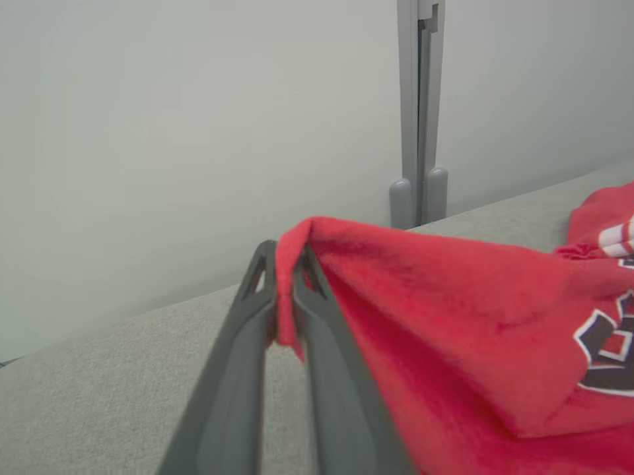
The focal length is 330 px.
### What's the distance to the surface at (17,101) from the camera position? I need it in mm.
~386 millimeters

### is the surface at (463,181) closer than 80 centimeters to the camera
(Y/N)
Y

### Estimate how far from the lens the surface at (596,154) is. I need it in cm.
~62.2 centimeters

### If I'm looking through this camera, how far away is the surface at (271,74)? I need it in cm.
~43.2 centimeters

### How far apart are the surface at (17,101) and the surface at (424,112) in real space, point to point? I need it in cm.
~58.5 centimeters

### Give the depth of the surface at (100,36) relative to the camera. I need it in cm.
~36.5 centimeters

